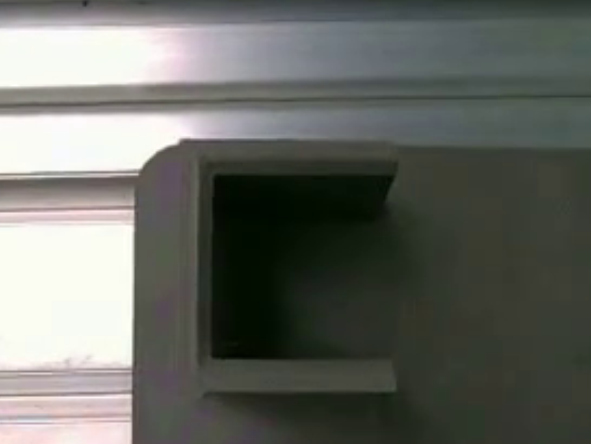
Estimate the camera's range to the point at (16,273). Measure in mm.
175 mm
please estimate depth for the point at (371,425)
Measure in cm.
16.3 cm
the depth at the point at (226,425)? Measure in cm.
16.4 cm
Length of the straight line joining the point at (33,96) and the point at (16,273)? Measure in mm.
37 mm
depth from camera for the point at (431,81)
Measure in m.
0.182 m
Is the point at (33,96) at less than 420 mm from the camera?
yes
